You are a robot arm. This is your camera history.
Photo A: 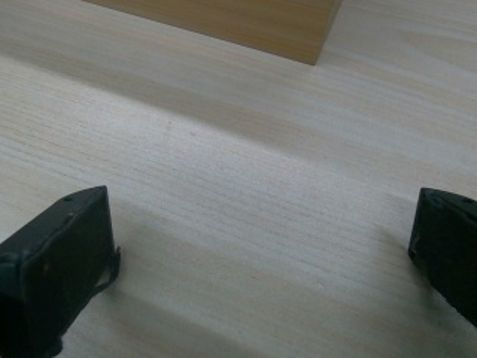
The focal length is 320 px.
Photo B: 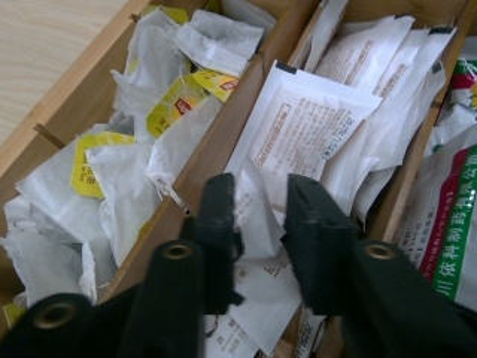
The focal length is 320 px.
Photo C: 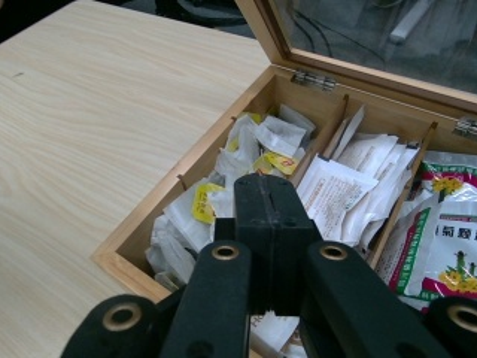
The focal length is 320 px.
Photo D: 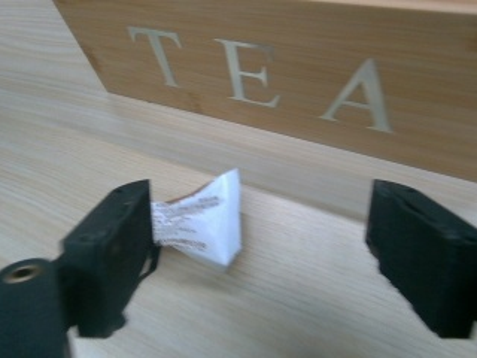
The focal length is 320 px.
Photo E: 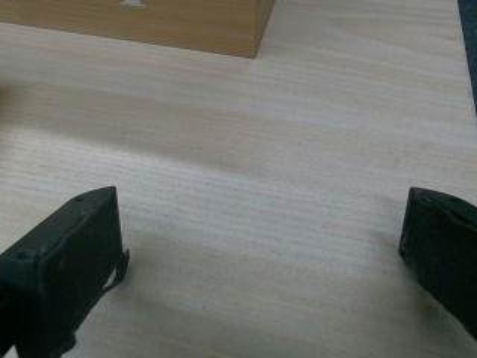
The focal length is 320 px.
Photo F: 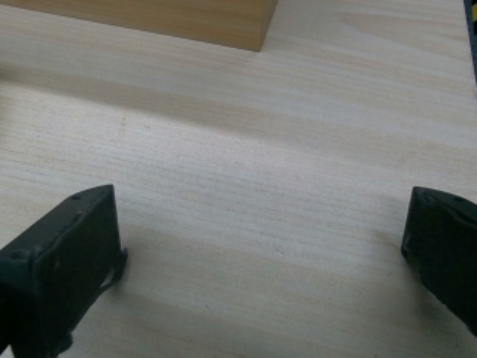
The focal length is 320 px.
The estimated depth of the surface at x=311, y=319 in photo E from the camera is 4 inches.
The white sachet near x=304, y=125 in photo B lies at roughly 5 inches from the camera.
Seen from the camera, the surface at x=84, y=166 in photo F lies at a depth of 4 inches.
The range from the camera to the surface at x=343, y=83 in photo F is 5 inches.
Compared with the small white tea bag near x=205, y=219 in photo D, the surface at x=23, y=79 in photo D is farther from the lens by 4 inches.
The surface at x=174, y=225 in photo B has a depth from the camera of 5 inches.
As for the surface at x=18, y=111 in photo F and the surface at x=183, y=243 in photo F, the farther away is the surface at x=18, y=111 in photo F.
